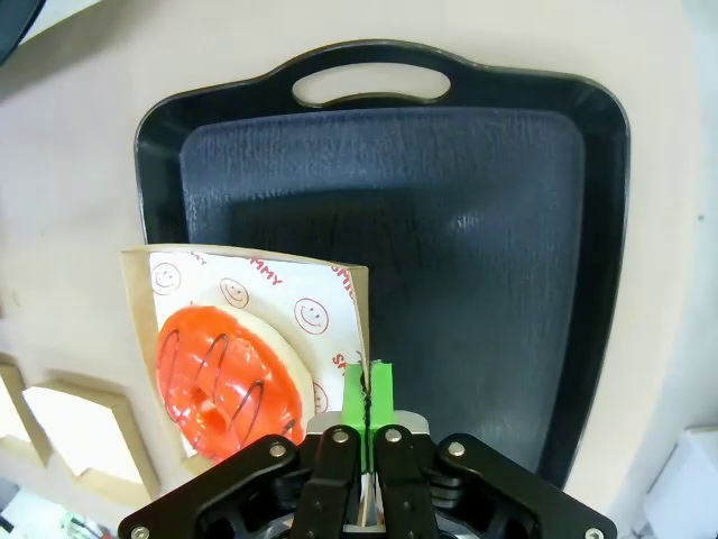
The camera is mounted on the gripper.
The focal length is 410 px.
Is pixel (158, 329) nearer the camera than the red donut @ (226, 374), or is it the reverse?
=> the red donut @ (226, 374)
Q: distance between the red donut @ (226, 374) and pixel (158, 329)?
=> 5.3cm
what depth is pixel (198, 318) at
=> 16.5cm
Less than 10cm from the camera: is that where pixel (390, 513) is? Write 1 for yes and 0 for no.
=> 1
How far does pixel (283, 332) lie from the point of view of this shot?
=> 16.5cm
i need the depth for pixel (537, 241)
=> 22.8cm
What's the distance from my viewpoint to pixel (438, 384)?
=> 26.7cm
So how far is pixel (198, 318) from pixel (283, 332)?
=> 3.8cm
